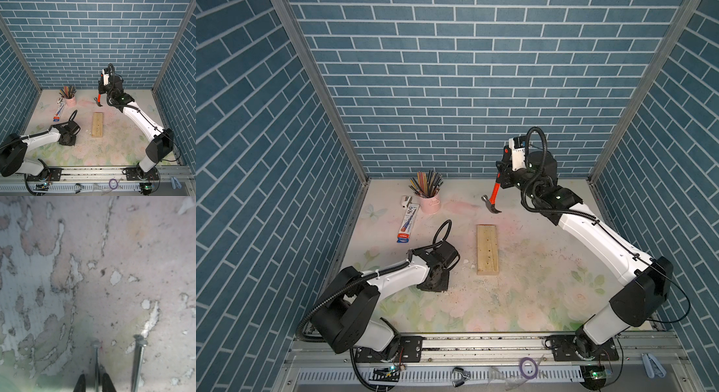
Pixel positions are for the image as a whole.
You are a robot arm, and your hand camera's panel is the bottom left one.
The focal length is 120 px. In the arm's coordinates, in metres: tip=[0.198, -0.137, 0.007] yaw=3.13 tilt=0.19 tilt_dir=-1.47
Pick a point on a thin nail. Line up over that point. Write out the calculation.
Thin nail: pixel (96, 369)
Where the gripper would land: (93, 376)
Offset right in the image ≈ 0.003 m
Offset up in the image ≈ 0.007 m
Image right, in the arm's axes = (cos(yaw), sin(yaw)) = (cos(3.13), sin(3.13)) = (-1.000, 0.012)
Image up, in the arm's axes = (-sin(yaw), cos(yaw)) = (-0.012, -1.000)
Move = offset right × image right + offset up × image up = 0.003 × (-1.000, 0.012) + 0.007 × (-0.012, -1.000) = (-0.003, -0.007) m
Goal = tip + move = (0.198, -0.137) + (-0.003, -0.007) = (0.195, -0.144) m
Length of the move = √((-0.003)² + (-0.007)²) = 0.008 m
Lined up already (within 0.02 m)? 0.008 < 0.02, so yes
